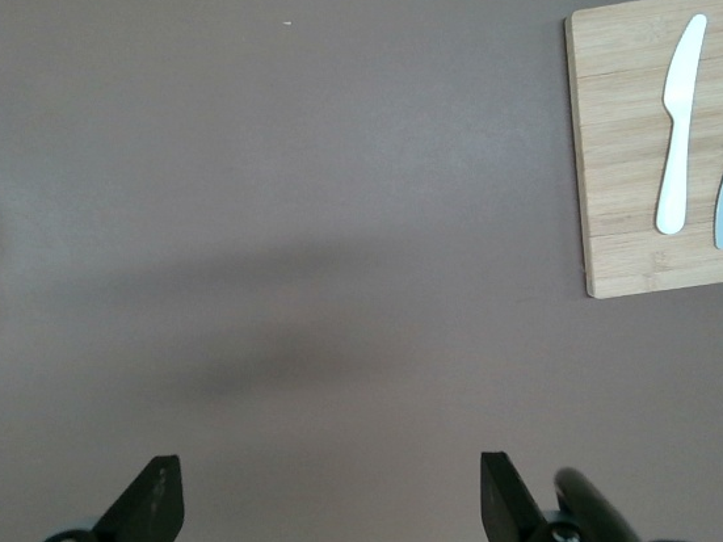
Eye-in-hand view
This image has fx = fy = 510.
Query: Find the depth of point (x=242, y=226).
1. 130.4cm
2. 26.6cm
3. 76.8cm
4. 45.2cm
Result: 4. 45.2cm
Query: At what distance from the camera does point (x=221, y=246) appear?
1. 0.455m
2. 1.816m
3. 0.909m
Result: 1. 0.455m
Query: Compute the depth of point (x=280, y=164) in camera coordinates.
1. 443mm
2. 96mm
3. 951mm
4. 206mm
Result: 1. 443mm
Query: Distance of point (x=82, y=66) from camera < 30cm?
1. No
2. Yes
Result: 1. No
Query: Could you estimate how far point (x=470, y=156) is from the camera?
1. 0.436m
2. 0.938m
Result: 1. 0.436m
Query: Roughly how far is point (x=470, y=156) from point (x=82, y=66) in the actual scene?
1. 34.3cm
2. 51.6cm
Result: 1. 34.3cm
